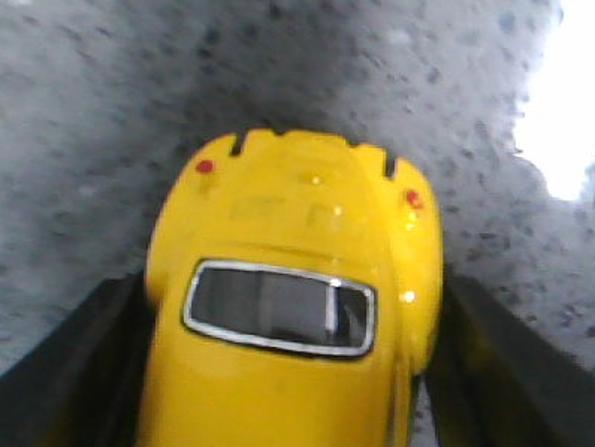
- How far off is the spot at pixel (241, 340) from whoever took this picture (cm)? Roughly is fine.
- 10 cm
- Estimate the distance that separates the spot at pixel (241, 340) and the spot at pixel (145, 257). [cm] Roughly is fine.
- 5 cm
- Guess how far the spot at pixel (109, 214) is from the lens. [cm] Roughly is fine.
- 14 cm
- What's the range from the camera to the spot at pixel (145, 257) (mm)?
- 143 mm
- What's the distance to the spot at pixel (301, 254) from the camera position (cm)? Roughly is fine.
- 10 cm
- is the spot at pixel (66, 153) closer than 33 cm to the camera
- yes
